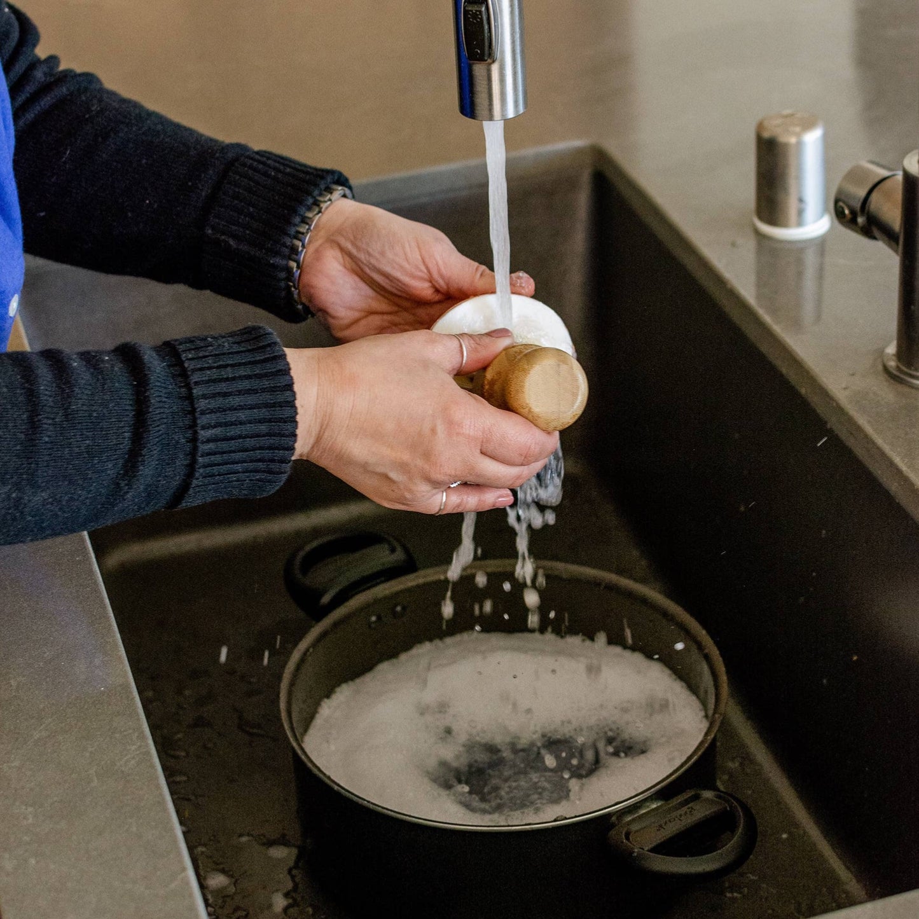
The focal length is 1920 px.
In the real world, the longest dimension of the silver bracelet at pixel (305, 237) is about 0.069m.
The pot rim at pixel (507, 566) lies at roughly 1.049m from the camera.
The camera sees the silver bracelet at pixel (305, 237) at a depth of 1.065m.
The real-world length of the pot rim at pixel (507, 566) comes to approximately 0.226m.
